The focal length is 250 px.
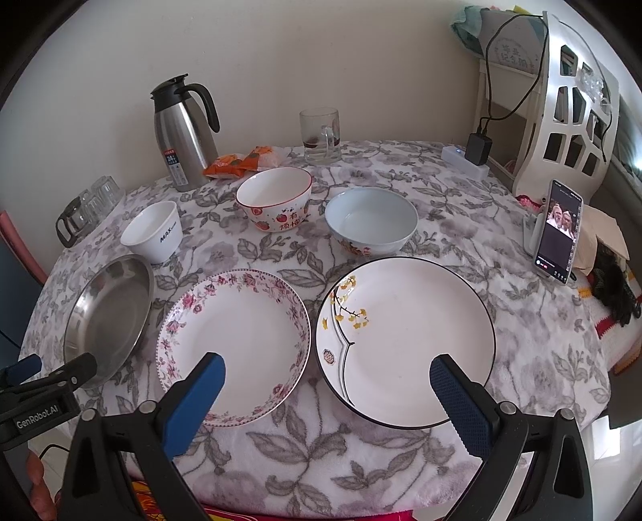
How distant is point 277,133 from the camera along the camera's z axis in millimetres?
555

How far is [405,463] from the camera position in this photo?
0.169m

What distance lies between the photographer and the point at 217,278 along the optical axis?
0.284 metres

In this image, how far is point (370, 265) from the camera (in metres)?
0.272

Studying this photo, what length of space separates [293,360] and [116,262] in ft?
1.195

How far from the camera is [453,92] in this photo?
454 mm

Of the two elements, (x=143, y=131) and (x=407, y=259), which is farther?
(x=143, y=131)

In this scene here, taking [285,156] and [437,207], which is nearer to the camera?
[437,207]

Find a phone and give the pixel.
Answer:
[558,232]

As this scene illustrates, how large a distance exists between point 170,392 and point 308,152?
0.516 metres

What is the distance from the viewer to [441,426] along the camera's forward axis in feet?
0.609

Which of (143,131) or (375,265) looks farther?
(143,131)

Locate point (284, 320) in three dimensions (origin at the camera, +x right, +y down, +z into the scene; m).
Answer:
(-0.045, 0.041, 0.265)

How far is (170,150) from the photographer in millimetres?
403

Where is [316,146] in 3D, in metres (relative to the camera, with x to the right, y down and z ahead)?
(-0.018, -0.282, 0.457)

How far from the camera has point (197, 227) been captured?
1.290ft

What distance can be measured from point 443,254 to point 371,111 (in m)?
0.457

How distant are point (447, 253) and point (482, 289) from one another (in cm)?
7.0
